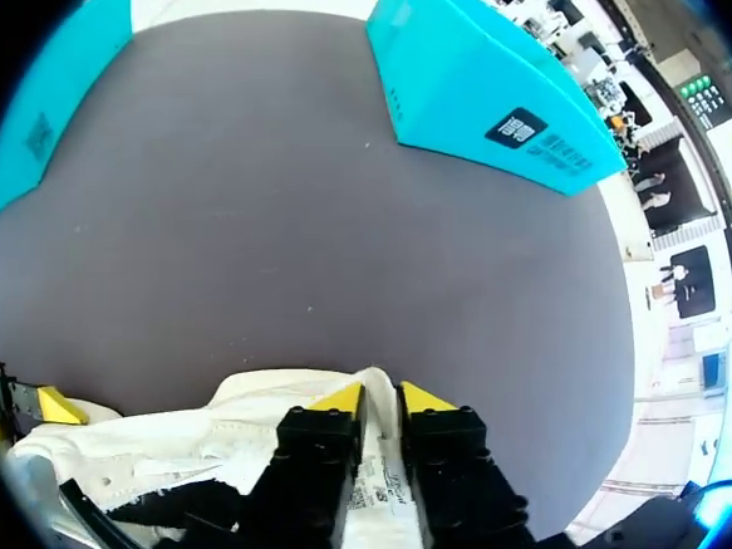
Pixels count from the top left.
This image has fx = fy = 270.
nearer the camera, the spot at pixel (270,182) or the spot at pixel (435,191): spot at pixel (270,182)
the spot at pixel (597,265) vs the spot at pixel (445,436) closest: spot at pixel (445,436)
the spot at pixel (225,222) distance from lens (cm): 16.4
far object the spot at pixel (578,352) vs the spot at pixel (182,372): spot at pixel (578,352)
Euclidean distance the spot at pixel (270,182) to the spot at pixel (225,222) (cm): 4.5
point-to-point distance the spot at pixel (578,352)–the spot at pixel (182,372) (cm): 43.8
